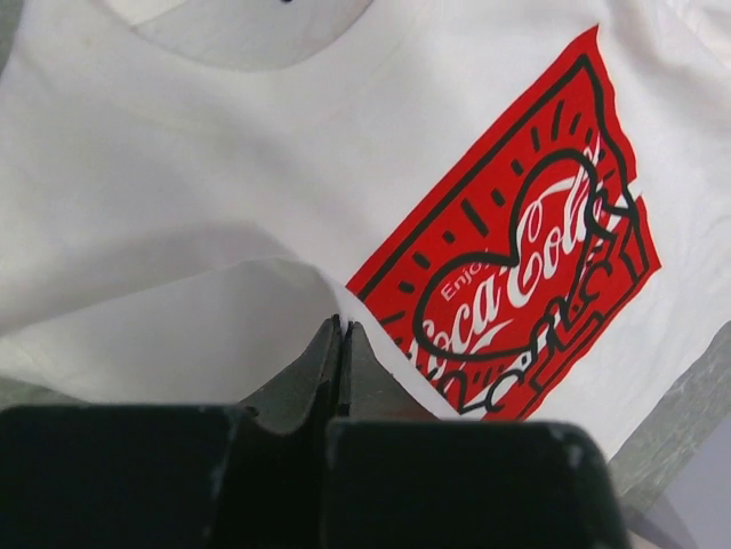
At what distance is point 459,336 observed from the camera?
1.034 feet

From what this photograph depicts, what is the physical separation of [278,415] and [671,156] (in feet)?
1.316

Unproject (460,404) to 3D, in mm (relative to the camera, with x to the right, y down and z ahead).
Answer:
(76, 99, 349)

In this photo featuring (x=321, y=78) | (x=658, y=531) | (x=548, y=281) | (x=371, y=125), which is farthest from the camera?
(x=658, y=531)

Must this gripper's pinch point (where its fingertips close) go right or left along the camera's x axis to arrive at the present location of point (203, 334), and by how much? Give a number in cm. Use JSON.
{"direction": "left", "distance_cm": 6.6}

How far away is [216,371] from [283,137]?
111mm

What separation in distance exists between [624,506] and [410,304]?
2.006 feet

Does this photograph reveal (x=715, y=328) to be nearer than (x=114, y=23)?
No

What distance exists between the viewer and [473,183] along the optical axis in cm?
26.6

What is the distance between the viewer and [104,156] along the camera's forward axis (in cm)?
17.1

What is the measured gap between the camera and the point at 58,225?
0.565 ft

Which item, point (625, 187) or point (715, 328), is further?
point (715, 328)

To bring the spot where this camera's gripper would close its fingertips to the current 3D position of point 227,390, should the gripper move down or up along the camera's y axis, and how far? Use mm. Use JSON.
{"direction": "down", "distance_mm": 36}

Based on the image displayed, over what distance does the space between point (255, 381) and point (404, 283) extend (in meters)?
0.105

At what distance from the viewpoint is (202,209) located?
0.644ft

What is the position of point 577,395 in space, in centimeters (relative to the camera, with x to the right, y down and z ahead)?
(21.2, 11.7, 44.0)

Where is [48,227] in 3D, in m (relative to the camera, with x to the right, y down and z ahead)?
(-0.122, -0.019, 0.171)

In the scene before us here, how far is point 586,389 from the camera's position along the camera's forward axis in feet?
1.461

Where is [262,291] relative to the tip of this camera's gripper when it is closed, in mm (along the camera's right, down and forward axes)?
(-41, -11, 56)

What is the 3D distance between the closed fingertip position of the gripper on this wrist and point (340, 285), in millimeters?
92

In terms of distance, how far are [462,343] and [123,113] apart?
0.247 meters

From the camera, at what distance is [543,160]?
28.5 centimetres

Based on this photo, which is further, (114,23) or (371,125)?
(371,125)

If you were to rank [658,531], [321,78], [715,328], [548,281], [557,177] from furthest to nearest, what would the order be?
[658,531] > [715,328] > [548,281] > [557,177] > [321,78]

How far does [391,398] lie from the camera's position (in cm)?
8.3

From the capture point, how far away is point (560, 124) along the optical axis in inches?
11.09

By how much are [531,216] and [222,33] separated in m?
0.221
